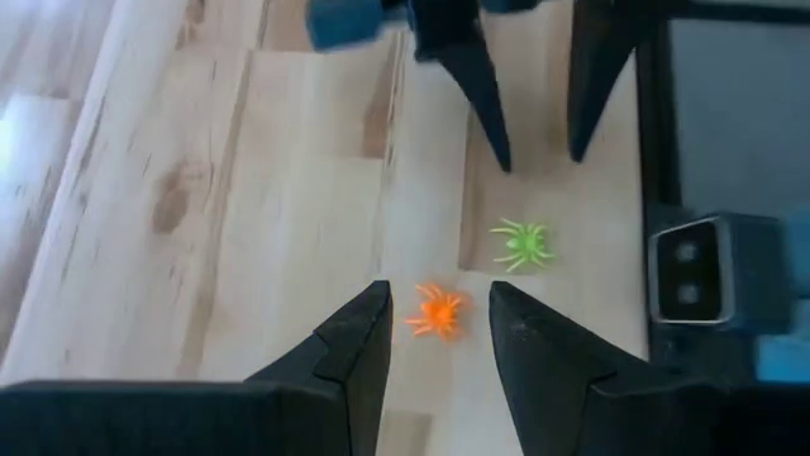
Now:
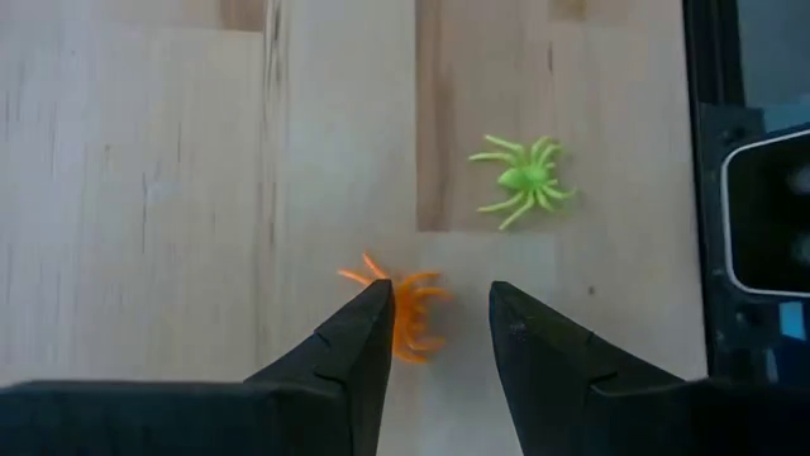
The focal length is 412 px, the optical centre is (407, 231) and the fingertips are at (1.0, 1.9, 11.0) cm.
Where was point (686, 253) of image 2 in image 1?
[632, 297]
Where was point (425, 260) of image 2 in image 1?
[460, 285]
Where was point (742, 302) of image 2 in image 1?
[673, 333]
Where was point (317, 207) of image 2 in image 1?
[404, 252]
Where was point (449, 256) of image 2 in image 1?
[475, 284]
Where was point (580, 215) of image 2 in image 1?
[559, 268]
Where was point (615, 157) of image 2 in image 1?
[585, 235]
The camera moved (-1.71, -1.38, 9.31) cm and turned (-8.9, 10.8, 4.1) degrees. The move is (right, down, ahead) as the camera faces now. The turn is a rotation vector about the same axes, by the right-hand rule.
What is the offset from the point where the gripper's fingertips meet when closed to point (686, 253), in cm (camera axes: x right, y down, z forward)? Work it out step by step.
Same point in image 1: (632, 297)
Lens distortion: small
With the camera's turn undone = (632, 297) rotated by (8.9, -10.8, -4.1) degrees = (539, 218)
Disparity in x = 539 − 686 = -147 px
Pixels from centre = 539 − 407 = 132 px
Depth = (focal length × move right − pixels from centre × move ahead) ÷ disparity = (412 × (-1.71) − 132 × 9.31) ÷ (-147) = (-704.52 − 1228.92) ÷ (-147) = -1933.44 ÷ (-147) = 13.2 cm
Right of the camera ≈ 9.1 cm
Down from the camera ≈ 0.7 cm
Offset = (right, down, depth) − fingertips = (9.1, 0.7, 13.2) − (1.0, 1.9, 11.0) = (8.1, -1.2, 2.2) cm
Would closing now pinch that exact spot? no
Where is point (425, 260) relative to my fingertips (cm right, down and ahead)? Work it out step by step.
Same point in image 1: (460, 285)
Lens distortion: small
With the camera's turn undone = (460, 285) rotated by (8.9, -10.8, -4.1) degrees = (383, 219)
Disparity in x = 383 − 425 = -42 px
Pixels from centre = 383 − 407 = -24 px
Depth = (focal length × move right − pixels from centre × move ahead) ÷ disparity = (412 × (-1.71) − (-24) × 9.31) ÷ (-42) = (-704.52 − (-223.44)) ÷ (-42) = -481.08 ÷ (-42) = 11.5 cm
Right of the camera = (x − centre x) × depth ÷ focal length = (425 − 407) × 11.5 ÷ 412 = 0.5 cm
Down from the camera = (y − centre y) × depth ÷ focal length = (260 − 231) × 11.5 ÷ 412 = 0.8 cm
Offset = (right, down, depth) − fingertips = (0.5, 0.8, 11.5) − (1.0, 1.9, 11.0) = (-0.5, -1.1, 0.5) cm
Would closing now pinch that exact spot? maybe
